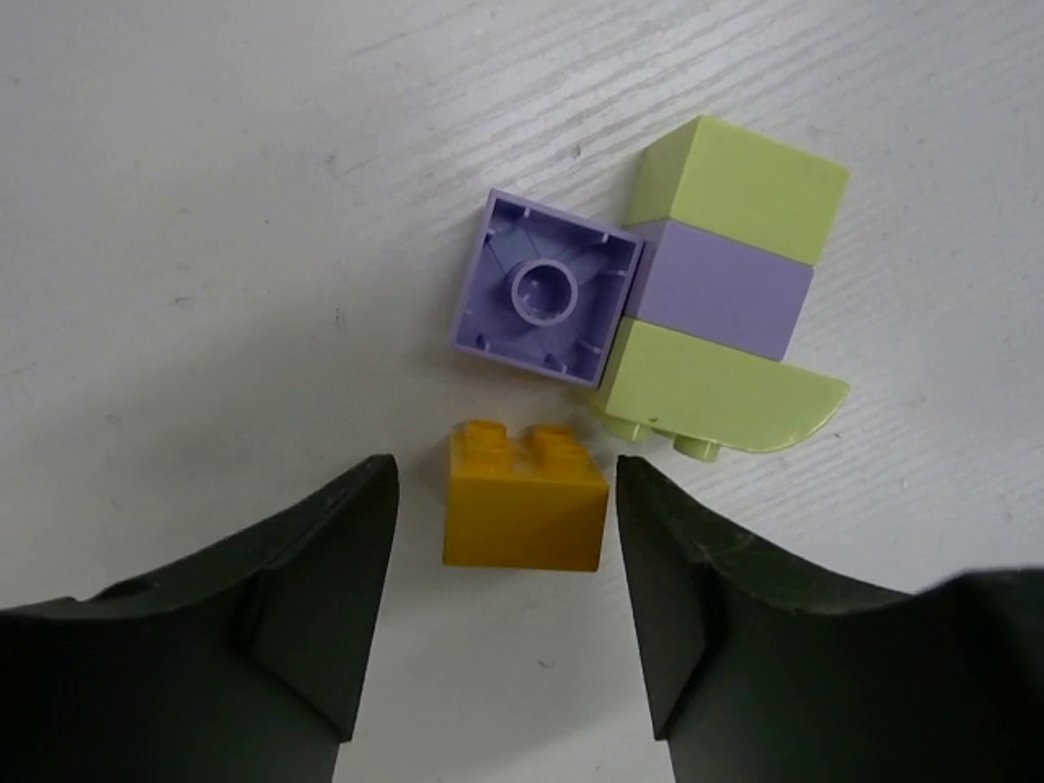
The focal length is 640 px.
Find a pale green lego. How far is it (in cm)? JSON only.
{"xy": [720, 178], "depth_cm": 11.8}
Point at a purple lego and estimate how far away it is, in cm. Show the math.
Pixel: (548, 278)
Edges: (520, 366), (568, 214)
Size in pixels = √((568 − 520)² + (366 − 214)²) = 159 px
Actual size ≈ 3.1 cm
Depth = focal length × actual size / size in pixels = 640 × 3.1 / 159 = 12.5 cm
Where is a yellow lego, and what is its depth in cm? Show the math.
Pixel: (527, 496)
Edges: (449, 491), (607, 501)
Size in pixels = √((607 − 449)² + (501 − 491)²) = 158 px
Actual size ≈ 3.1 cm
Depth = focal length × actual size / size in pixels = 640 × 3.1 / 158 = 12.6 cm
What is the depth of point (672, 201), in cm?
11.8
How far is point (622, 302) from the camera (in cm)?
12.6
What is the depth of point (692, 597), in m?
0.077
